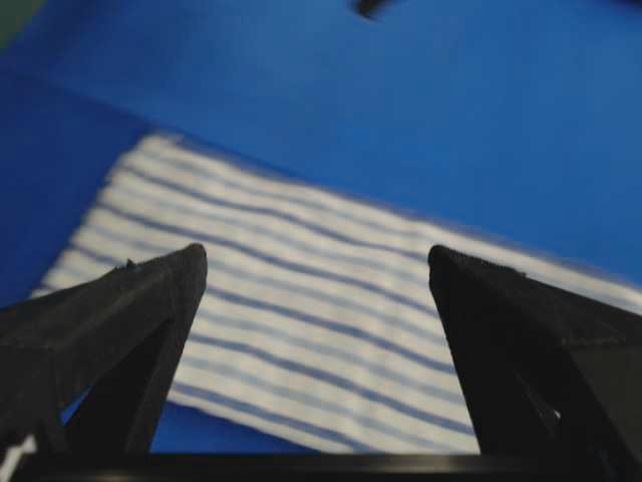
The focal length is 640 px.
Tell me: the surface at 445,291 or the surface at 344,297, which is nearer the camera?
Answer: the surface at 445,291
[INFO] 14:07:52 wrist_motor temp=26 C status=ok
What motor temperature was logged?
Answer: 26 °C
Tell me the distance from the viewpoint to the blue towel @ 331,321. Measure in cm.
Answer: 31.5 cm
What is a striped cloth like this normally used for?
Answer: It is normally used for drying or wiping things.
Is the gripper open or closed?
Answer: The gripper is open, with a wide gap between its fingers.
How far back from the lens is the surface at 495,386 (cm)?
Answer: 13.1 cm
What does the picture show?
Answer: A white cloth with blue stripes lies on a blue surface, seen between two dark gripper fingers.
